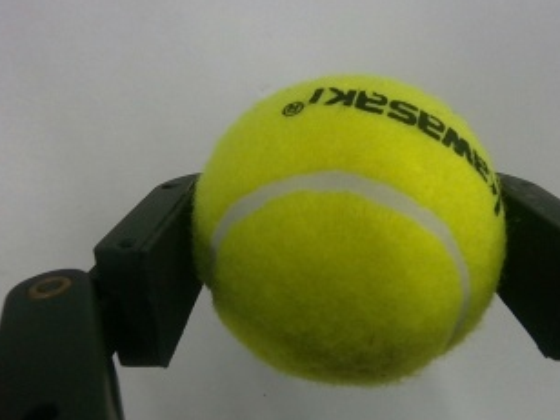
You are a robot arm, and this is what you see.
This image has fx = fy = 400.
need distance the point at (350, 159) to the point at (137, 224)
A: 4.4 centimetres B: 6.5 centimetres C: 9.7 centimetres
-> A
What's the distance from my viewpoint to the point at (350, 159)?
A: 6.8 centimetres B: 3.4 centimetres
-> A
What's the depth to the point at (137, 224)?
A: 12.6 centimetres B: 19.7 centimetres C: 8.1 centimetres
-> C
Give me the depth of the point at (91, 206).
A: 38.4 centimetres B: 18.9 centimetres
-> B
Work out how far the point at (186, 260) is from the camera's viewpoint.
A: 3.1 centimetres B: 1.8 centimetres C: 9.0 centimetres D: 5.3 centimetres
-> C
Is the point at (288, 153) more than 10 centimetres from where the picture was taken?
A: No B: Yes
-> A
